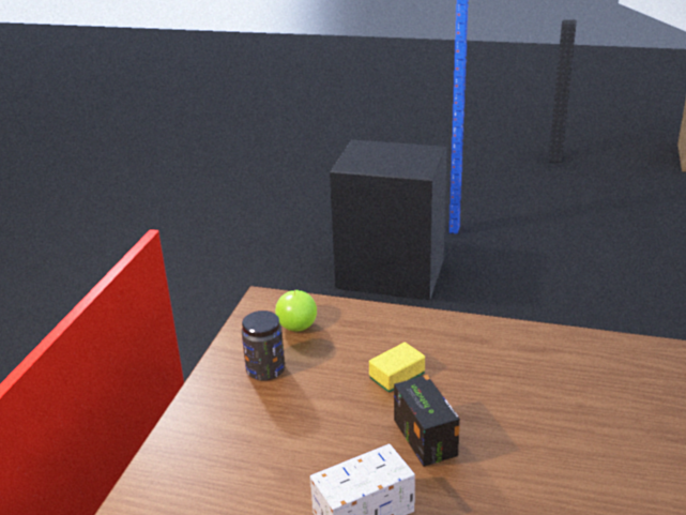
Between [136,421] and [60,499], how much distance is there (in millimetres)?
288

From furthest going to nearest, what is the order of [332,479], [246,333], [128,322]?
[128,322] → [246,333] → [332,479]

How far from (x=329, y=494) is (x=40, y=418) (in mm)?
587

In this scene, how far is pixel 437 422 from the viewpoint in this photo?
130.6cm

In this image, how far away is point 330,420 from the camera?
1.44 meters

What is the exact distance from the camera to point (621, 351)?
1.57 m

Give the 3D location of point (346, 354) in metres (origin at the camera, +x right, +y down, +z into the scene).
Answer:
(0.006, 0.186, 1.595)

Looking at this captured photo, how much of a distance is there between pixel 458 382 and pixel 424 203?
1.34 meters

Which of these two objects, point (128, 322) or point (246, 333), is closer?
point (246, 333)

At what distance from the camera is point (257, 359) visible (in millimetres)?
1505

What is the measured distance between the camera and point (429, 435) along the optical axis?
4.284ft

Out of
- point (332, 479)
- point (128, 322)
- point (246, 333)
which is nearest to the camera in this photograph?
point (332, 479)

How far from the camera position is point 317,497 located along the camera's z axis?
1.22m

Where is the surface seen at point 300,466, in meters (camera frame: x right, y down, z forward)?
(-0.069, 0.337, 1.347)

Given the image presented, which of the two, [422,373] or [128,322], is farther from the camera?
[128,322]

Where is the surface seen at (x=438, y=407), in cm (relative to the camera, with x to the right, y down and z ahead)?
(15.2, 23.9, 133.6)

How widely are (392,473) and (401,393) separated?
17.6cm

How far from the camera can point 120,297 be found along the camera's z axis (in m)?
1.70

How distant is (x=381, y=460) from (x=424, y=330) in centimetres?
45.2

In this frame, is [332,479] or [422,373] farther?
[422,373]

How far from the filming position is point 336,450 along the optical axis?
1376 mm

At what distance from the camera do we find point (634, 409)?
4.709 ft

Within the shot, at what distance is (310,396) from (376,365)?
0.13 meters
